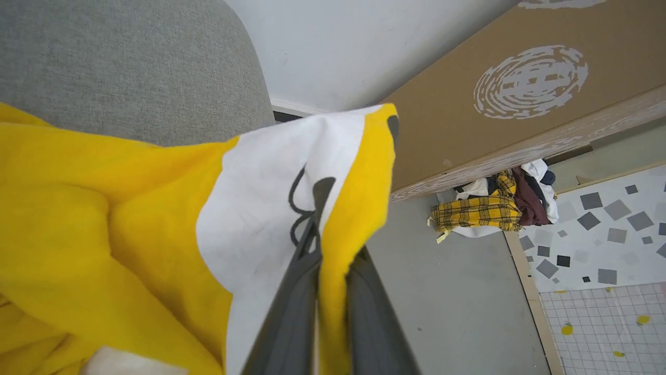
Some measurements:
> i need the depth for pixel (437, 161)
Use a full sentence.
From the lens, pixel (437, 161) is about 21 inches away.
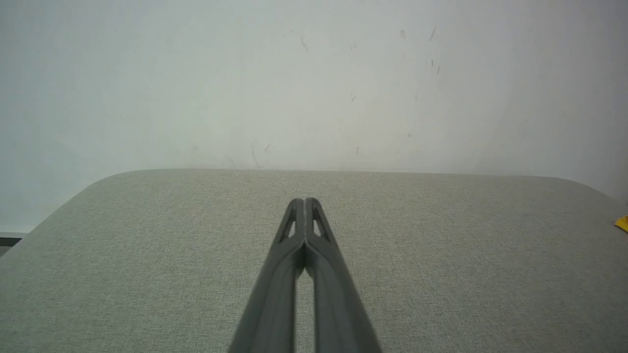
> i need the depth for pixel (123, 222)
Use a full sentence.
From the lens, pixel (123, 222) is about 12 inches away.
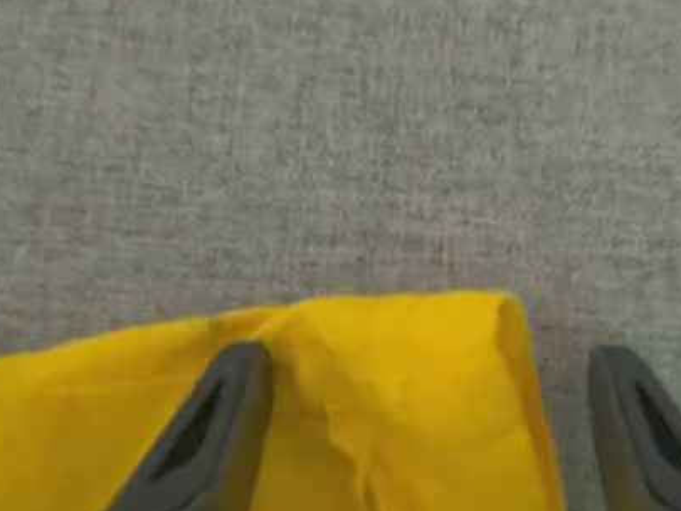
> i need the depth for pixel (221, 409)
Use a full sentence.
From the lens, pixel (221, 409) is about 4 inches away.
